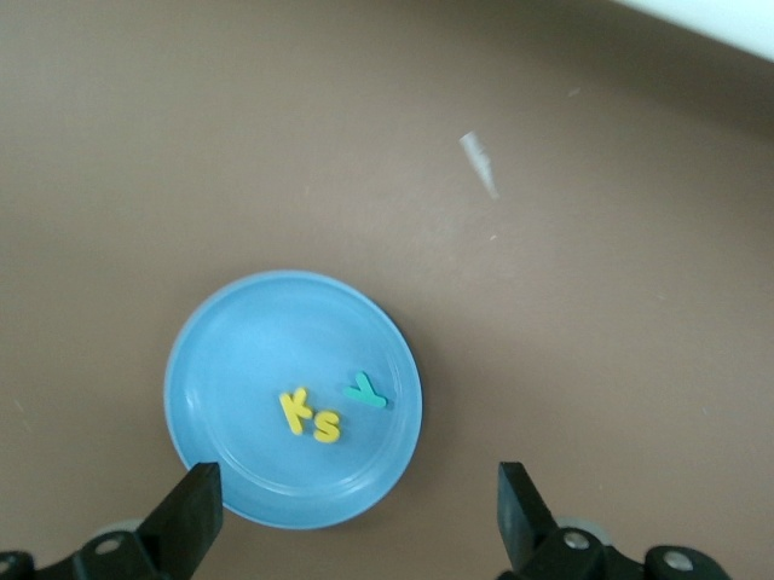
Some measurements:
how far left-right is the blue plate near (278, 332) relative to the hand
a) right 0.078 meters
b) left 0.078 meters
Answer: b
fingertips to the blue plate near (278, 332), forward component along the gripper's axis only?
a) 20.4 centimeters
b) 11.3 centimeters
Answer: a
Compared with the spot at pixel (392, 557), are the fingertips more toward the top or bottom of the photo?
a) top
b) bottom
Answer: a
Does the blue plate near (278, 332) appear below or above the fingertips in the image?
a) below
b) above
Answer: b
